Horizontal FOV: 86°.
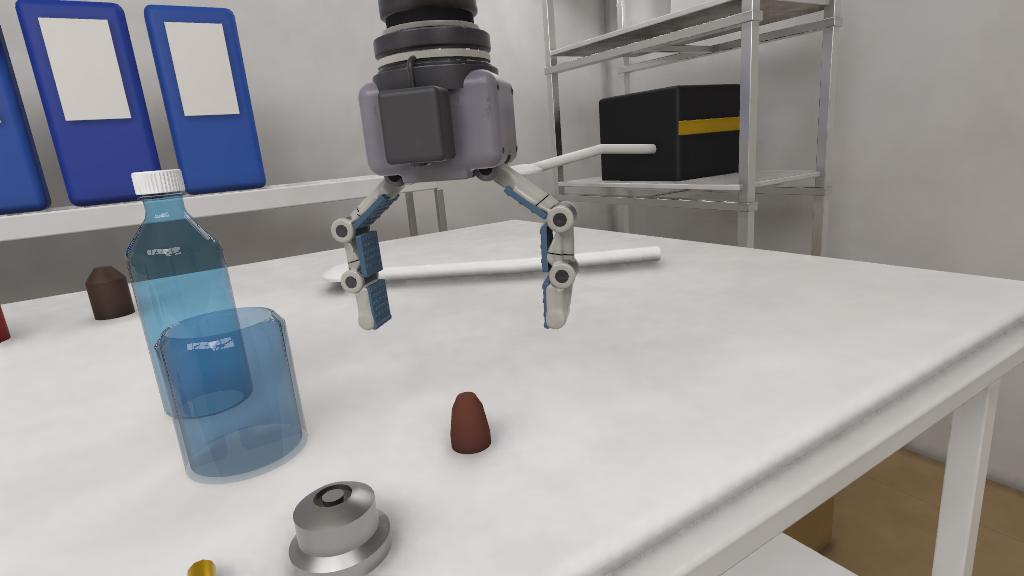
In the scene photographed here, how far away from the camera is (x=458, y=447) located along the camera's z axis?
0.351 metres

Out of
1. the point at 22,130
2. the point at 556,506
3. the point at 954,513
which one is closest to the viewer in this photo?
the point at 556,506

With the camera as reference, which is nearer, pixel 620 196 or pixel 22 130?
pixel 22 130

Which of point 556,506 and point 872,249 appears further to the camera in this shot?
point 872,249

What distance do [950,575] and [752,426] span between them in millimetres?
522

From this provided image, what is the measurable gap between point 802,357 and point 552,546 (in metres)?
0.294

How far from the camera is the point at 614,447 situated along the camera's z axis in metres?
0.343

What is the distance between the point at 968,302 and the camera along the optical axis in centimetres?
54.4

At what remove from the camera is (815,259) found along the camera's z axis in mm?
762

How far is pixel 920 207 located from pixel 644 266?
51.24 inches

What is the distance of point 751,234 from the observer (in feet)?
4.721

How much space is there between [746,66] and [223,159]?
4.213 ft

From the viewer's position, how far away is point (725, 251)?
859 millimetres

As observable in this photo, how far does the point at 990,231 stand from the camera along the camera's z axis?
4.883 feet

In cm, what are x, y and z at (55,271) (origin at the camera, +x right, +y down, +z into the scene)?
(-134.1, -4.8, 162.4)

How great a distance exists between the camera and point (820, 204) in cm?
160.4

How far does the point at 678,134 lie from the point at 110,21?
1.416m

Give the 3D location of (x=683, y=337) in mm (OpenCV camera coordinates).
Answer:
(160, 46, 516)

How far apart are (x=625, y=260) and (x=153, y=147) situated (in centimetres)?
111.9

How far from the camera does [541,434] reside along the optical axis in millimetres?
366

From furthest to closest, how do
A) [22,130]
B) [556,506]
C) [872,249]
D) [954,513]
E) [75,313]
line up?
[872,249]
[22,130]
[75,313]
[954,513]
[556,506]

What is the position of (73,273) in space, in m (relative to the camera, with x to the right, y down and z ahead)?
(-1.307, -0.043, 1.647)

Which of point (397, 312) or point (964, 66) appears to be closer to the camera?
point (397, 312)
